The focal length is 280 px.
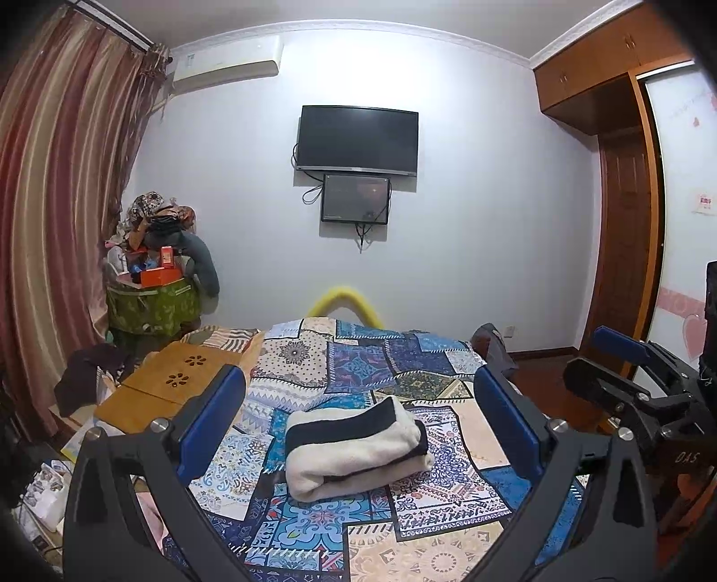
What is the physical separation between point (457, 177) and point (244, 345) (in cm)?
160.3

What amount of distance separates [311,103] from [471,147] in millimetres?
1118

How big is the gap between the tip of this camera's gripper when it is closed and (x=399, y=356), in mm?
833

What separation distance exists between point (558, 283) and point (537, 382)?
84.5 cm

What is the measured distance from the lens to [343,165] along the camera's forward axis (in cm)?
153.0

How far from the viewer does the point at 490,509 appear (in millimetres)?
265

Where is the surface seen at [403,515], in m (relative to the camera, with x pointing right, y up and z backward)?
(0.059, -0.304, -0.275)

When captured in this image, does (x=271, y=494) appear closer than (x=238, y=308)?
Yes

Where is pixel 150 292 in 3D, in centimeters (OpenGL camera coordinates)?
(-117.8, -1.6, -123.3)

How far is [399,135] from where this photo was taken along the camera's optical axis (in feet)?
4.92

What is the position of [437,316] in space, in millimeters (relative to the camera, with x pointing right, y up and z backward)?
(543, -190, -1853)

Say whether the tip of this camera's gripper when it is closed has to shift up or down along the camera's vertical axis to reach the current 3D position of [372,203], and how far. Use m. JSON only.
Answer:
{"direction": "up", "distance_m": 0.545}

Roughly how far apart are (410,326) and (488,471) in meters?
1.50

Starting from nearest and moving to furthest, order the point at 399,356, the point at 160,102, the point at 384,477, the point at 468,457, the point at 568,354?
the point at 384,477
the point at 468,457
the point at 399,356
the point at 160,102
the point at 568,354

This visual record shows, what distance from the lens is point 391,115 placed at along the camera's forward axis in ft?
4.82

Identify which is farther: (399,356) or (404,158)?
(404,158)

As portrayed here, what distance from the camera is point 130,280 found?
121.8 cm

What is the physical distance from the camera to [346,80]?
145.7 centimetres

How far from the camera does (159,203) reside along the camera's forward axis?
1.37 meters

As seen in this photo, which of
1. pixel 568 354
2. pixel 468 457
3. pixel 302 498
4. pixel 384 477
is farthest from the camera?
pixel 568 354

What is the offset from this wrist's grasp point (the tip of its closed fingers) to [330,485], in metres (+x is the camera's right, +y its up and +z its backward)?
(-0.041, -0.250, -0.194)

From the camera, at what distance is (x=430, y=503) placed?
289 millimetres

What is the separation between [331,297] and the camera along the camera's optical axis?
1.75 meters

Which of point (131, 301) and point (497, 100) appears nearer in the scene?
point (131, 301)

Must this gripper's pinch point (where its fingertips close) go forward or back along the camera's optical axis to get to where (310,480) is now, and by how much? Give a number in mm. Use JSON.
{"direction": "forward", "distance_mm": 181}

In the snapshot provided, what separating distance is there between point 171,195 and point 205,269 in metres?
0.65

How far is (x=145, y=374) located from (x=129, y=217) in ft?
4.33
